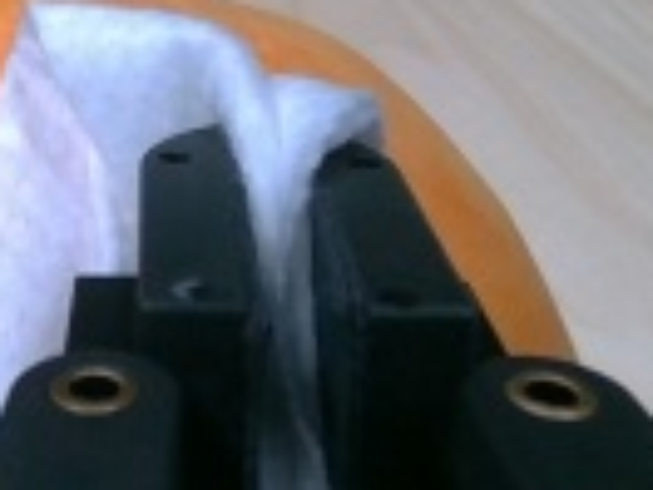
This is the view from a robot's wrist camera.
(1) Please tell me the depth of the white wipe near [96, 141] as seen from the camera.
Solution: 4.3in
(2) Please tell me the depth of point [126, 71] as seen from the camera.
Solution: 4.4in
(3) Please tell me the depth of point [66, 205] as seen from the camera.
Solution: 4.1in
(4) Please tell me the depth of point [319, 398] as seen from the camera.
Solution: 3.5in
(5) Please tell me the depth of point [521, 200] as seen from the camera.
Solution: 10.5in
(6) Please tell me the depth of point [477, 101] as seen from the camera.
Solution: 11.2in
